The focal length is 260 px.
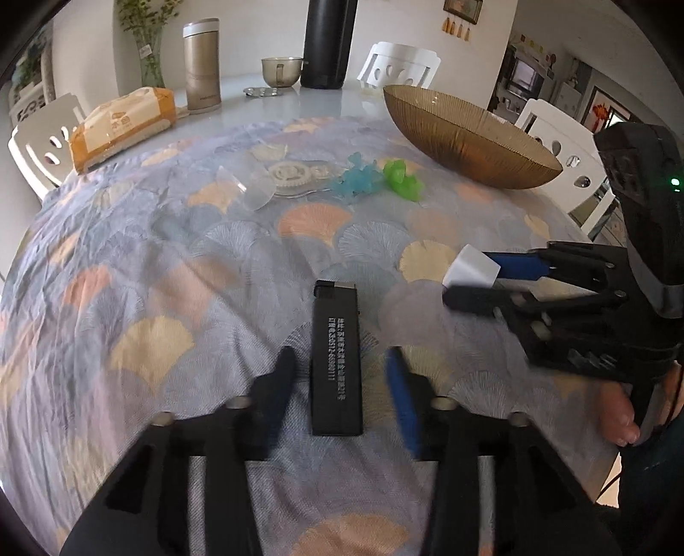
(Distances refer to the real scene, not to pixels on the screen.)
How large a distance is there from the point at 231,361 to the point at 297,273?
0.220ft

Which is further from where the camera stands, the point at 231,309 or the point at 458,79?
the point at 458,79

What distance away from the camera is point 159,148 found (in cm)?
26.2

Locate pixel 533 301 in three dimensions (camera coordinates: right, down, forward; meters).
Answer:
(0.090, 0.007, 0.097)

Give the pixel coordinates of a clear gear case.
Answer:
(295, 175)

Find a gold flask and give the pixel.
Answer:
(200, 64)

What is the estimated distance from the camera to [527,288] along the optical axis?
0.586 ft

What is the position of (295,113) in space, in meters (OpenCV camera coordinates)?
(-0.070, -0.278, 0.356)

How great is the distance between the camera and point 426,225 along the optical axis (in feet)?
0.68

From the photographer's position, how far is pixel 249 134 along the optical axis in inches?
11.25

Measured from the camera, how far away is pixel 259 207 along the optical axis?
194 millimetres

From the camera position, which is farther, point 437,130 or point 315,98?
point 315,98

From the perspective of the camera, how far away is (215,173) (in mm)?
221

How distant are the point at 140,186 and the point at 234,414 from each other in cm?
26.2

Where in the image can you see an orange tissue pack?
(122, 124)

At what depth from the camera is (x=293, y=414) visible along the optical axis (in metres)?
0.11

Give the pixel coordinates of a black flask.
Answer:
(326, 41)

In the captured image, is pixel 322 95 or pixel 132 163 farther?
pixel 322 95

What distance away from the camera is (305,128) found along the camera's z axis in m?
0.31

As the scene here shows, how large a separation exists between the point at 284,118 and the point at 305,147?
125mm

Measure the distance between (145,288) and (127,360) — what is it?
0.165 feet

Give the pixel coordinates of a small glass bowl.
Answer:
(280, 71)
